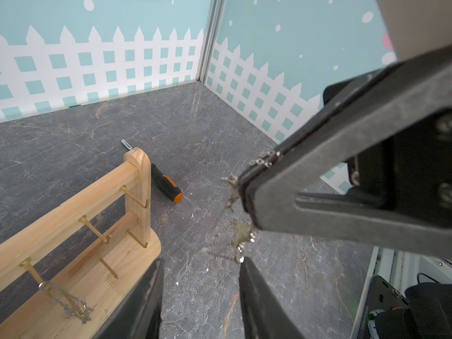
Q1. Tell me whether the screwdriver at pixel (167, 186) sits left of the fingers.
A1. Yep

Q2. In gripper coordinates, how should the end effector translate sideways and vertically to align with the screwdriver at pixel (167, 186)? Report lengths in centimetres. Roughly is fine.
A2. Left by 6 centimetres, down by 12 centimetres

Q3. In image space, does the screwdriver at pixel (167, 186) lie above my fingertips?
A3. Yep

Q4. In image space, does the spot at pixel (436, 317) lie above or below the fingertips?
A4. Below

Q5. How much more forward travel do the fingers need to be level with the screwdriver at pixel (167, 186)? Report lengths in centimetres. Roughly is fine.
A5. Approximately 25 centimetres

